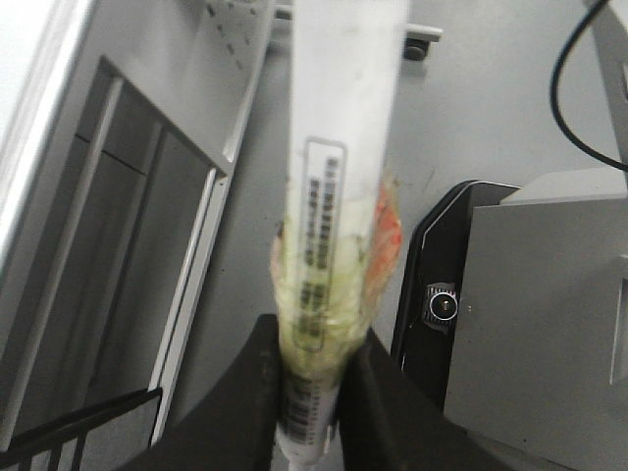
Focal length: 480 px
Identify whichever of the surface at (x=398, y=104) and the surface at (x=533, y=434) lies farther from the camera.
A) the surface at (x=398, y=104)
B) the surface at (x=533, y=434)
A
Looking at this photo, what's the depth of the surface at (x=529, y=165)?
A) 7639 millimeters
B) 1029 millimeters
C) 3916 millimeters
D) 2008 millimeters
B
Of the surface at (x=402, y=130) and the surface at (x=238, y=366), which one is farther from the camera?
A) the surface at (x=238, y=366)
B) the surface at (x=402, y=130)
B
How far does the surface at (x=150, y=71) lie from the point of view of this shot?
A) 222 millimeters
B) 438 millimeters
C) 112 millimeters
D) 864 millimeters
B
Quick one: depth of the surface at (x=382, y=315)?
A) 1017 millimeters
B) 440 millimeters
C) 669 millimeters
D) 289 millimeters
A
